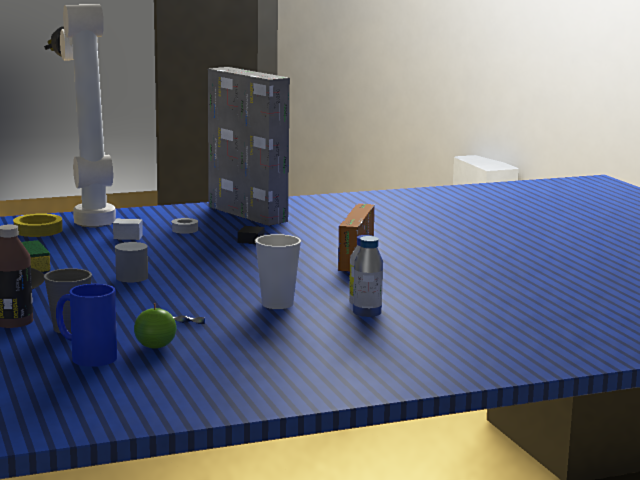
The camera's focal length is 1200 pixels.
Between the mug at (90, 324) and the roll of tape at (38, 225), the greater distance from the camera belongs to the roll of tape.
The camera is separated from the block at (127, 229) by 2.42 metres.
Lengthwise, the box at (248, 144) comes in at around 0.32 metres.
The depth at the box at (248, 144) is 2.56 metres.
